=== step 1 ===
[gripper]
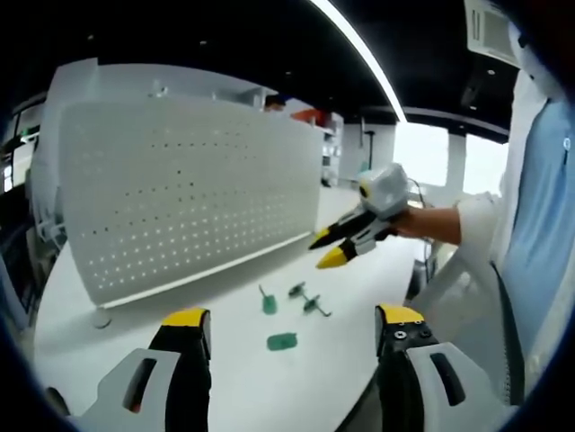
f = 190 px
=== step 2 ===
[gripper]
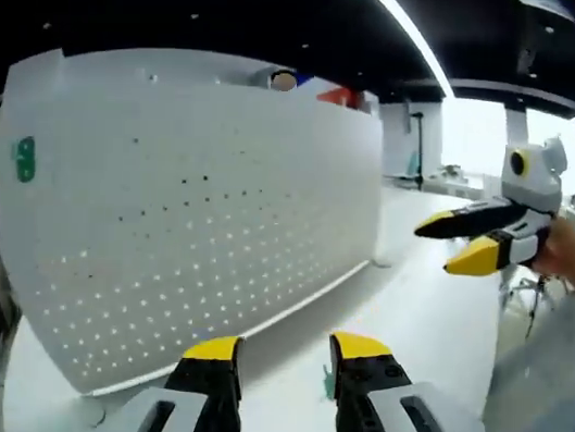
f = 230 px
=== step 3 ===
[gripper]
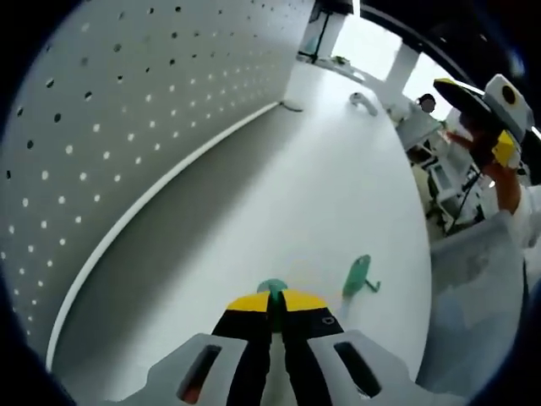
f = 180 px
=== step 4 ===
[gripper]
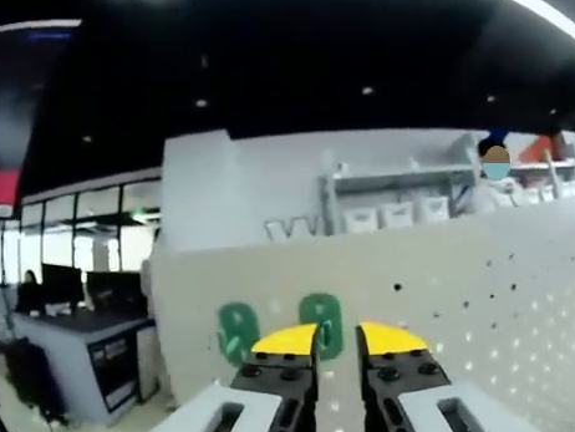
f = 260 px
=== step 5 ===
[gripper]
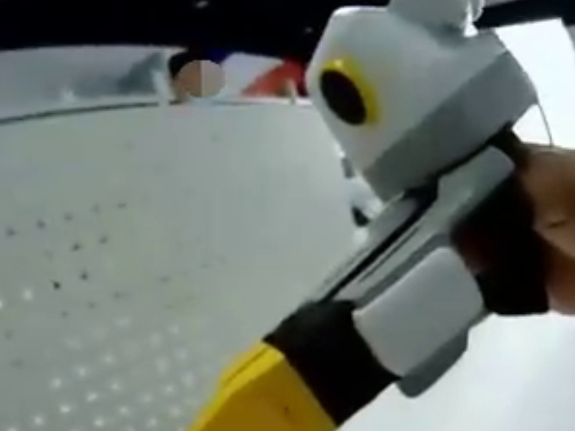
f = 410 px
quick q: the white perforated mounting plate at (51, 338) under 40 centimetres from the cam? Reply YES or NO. YES.
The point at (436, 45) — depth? 11.7 centimetres.
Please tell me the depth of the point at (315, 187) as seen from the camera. 56.7 centimetres.
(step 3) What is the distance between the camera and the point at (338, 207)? 20.9 centimetres.
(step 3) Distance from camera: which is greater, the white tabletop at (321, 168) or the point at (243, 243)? The white tabletop at (321, 168).
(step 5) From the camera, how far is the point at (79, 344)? 29.4 centimetres.
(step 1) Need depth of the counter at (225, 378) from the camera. 17.1 centimetres.
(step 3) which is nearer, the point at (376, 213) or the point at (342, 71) The point at (376, 213).
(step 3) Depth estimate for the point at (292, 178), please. 22.2 centimetres.
